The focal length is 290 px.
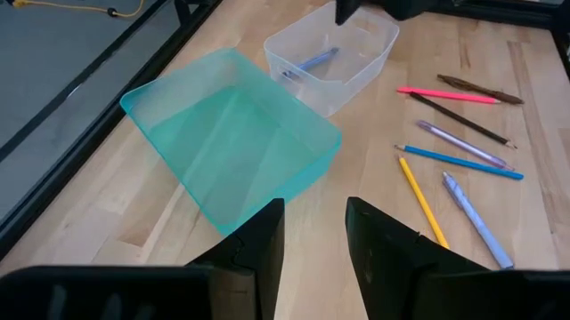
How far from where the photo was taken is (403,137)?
43.7 centimetres

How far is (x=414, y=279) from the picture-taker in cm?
6.1

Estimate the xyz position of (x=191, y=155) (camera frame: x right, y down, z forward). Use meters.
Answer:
(-0.139, -0.011, 0.416)

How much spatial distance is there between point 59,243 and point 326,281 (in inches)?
12.59

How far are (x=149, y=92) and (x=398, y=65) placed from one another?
16.91 inches

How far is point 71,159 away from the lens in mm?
393

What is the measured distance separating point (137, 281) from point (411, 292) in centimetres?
5.5

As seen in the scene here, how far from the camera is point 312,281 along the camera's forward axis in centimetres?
32.0

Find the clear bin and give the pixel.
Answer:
(343, 61)

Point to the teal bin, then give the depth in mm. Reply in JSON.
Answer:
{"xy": [233, 152], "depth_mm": 419}

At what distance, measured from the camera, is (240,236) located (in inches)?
2.86

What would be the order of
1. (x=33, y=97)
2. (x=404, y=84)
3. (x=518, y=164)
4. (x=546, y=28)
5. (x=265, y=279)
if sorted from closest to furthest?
(x=265, y=279)
(x=518, y=164)
(x=404, y=84)
(x=546, y=28)
(x=33, y=97)

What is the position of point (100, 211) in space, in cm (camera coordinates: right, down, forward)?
(-24.0, 6.2, 36.6)

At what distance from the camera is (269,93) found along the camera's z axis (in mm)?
433

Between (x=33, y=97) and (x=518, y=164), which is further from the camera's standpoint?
(x=33, y=97)

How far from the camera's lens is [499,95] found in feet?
1.579

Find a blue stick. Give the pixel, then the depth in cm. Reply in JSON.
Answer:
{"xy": [310, 61], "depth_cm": 53.0}

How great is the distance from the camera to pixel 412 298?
63mm

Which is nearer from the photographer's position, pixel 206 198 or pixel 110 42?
pixel 206 198

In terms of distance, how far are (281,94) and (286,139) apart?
6.6 cm
